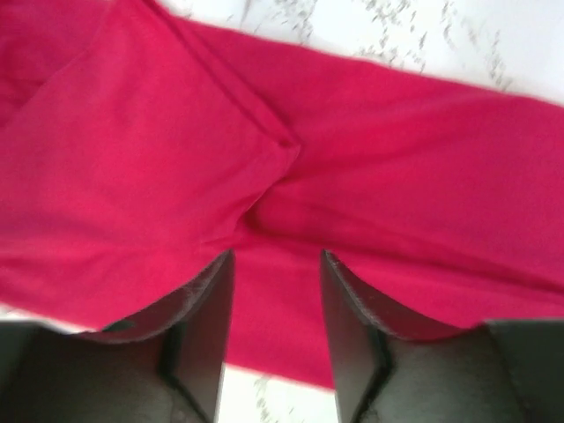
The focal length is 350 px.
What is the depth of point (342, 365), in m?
0.103
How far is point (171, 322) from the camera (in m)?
0.076
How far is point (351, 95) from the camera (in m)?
0.218
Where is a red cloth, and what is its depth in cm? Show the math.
Location: (167, 141)
Edge pixels: (230, 361), (309, 50)
Size in pixels = sqrt((309 - 230)**2 + (361 - 50)**2) = 321 px
Actual size ~ 21.4 cm
Depth = focal length * actual size / size in pixels = 350 * 21.4 / 321 = 23.3 cm
